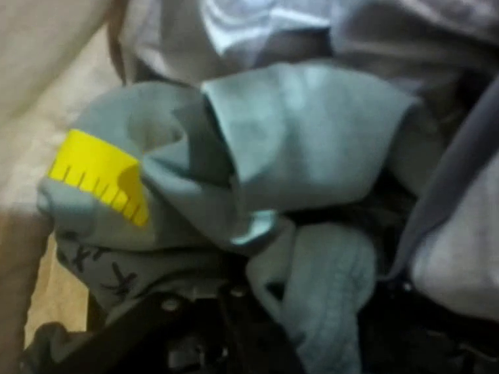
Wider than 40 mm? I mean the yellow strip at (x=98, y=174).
No
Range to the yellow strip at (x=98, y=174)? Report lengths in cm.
15
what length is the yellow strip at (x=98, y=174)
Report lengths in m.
0.03
